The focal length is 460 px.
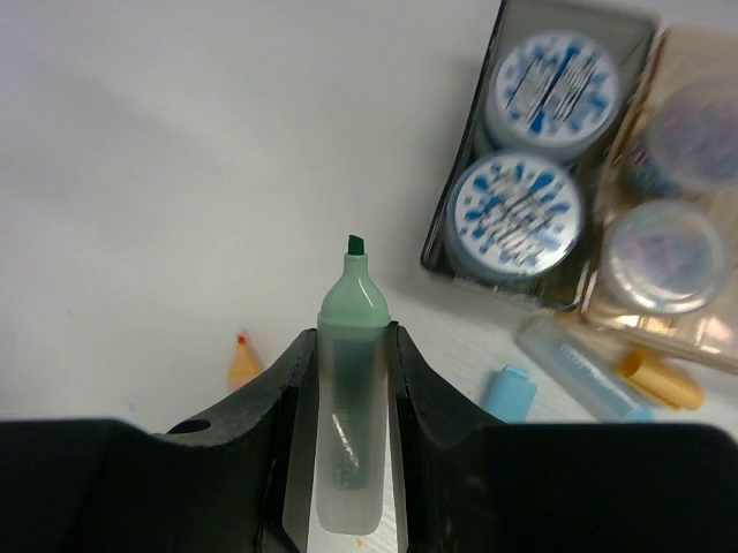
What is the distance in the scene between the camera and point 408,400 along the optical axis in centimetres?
8.7

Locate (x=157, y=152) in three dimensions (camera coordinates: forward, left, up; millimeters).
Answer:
(322, 152, 90)

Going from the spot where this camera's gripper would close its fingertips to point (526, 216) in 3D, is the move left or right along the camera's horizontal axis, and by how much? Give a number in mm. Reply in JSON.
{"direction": "right", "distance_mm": 79}

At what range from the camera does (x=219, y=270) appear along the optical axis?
30.7cm

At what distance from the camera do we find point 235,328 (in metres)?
0.301

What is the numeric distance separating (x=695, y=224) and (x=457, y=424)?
0.222 m

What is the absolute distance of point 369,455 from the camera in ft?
0.491

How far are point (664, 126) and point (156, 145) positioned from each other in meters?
0.318

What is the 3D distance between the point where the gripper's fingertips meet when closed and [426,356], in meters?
0.145

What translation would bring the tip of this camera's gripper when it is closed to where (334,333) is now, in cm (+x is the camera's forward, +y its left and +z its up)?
(-1.1, 0.6, 0.3)

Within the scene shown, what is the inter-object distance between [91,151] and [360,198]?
202 mm

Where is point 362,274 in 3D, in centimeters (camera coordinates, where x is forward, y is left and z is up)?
(13.9, 0.3, 0.2)

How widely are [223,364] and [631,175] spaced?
26.9cm

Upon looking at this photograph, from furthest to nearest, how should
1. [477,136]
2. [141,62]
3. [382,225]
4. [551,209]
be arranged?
[141,62] → [382,225] → [477,136] → [551,209]

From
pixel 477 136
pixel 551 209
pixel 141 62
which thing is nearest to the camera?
pixel 551 209

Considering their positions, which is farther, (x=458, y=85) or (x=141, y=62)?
(x=141, y=62)

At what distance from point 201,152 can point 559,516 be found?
0.334 m

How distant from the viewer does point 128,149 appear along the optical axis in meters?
0.325

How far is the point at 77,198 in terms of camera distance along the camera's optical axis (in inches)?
12.79

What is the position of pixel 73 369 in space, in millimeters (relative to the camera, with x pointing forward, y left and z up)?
(311, 205, -62)

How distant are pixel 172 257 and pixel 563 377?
0.265 metres

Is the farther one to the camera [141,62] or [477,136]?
[141,62]

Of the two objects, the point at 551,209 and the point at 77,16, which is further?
the point at 77,16

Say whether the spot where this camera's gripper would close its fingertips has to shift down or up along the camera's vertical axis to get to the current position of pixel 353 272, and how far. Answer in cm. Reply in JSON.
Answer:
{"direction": "up", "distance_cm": 2.1}

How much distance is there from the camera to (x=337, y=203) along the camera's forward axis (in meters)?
0.303

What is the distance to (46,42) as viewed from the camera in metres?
0.342

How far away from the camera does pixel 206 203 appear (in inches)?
12.33
